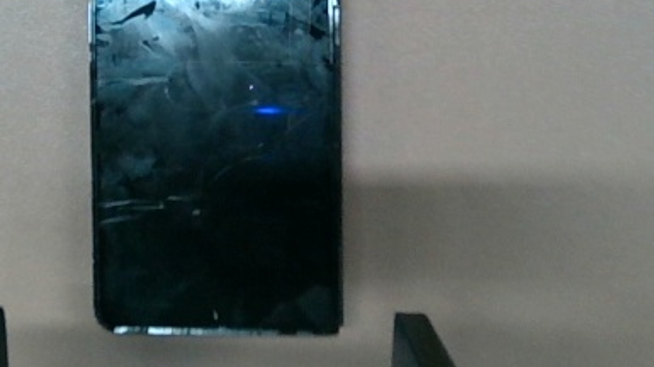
depth at the phone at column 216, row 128:
18.3 cm
offset from gripper axis to the phone:
Right: 0.2 cm / up: 4.6 cm
